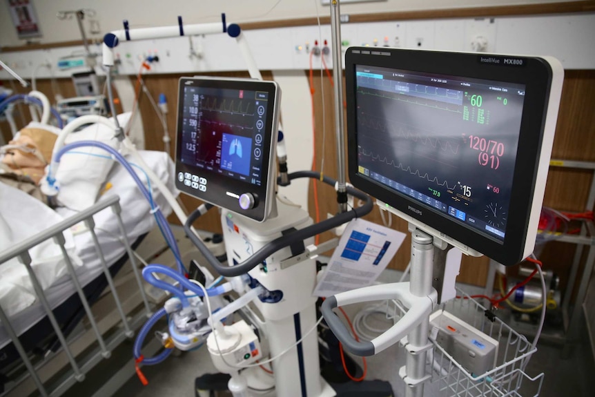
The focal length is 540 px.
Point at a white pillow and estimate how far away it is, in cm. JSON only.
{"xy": [86, 166], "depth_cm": 203.7}
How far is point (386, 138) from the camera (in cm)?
121.5
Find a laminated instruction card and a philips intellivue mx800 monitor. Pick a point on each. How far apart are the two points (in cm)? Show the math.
Laminated instruction card: at (359, 257), depth ~ 156.5 cm
Philips intellivue mx800 monitor: at (455, 142), depth ~ 107.1 cm
Gap across the image ~ 31.0 cm
Depth gap = 156.5 - 107.1 = 49.4 cm
Straight-line distance = sqrt(gap across the image**2 + depth gap**2) = sqrt(31.0**2 + 49.4**2) = 58.3 cm
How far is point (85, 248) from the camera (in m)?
1.837
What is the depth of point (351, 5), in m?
2.223
